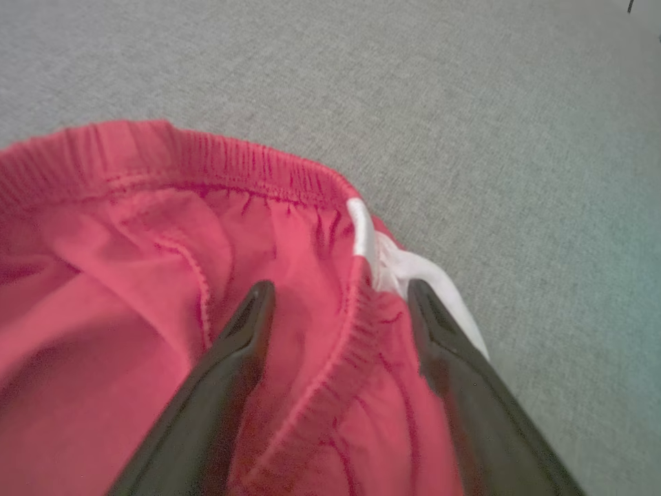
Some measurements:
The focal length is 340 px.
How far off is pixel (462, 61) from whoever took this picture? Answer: 19.2 centimetres
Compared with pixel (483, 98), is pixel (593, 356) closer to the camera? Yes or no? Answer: yes
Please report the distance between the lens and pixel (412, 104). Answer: 17.0 centimetres
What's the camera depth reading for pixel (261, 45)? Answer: 17.3 centimetres
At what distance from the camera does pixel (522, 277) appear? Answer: 13.4 centimetres
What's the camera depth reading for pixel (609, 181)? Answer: 16.7 centimetres
